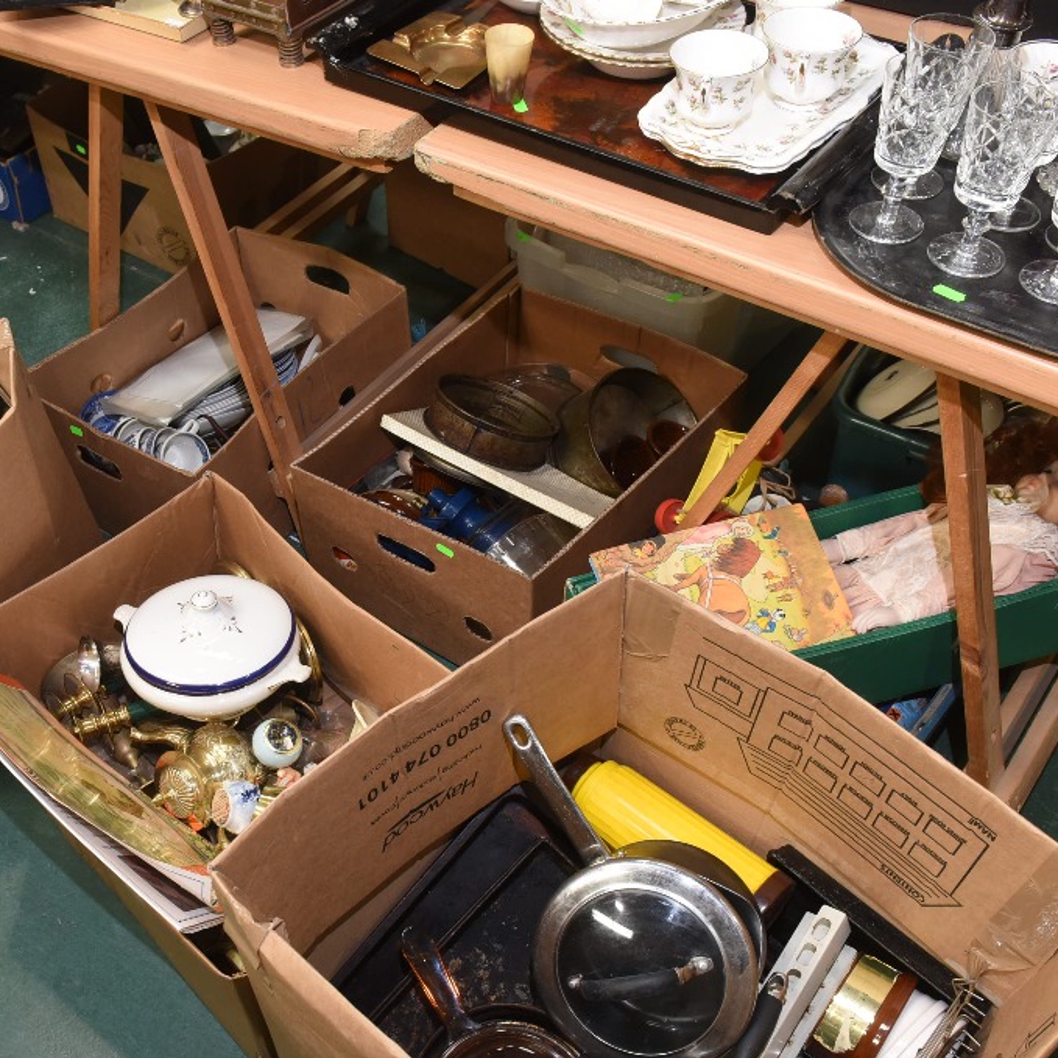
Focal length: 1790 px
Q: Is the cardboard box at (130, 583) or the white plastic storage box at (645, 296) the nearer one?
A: cardboard box
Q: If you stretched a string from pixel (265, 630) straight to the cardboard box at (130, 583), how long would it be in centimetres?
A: 18
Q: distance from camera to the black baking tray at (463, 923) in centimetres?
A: 163
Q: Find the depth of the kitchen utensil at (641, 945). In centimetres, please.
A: 149
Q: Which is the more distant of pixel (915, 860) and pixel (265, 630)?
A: pixel (265, 630)
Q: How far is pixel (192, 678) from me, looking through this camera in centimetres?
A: 169
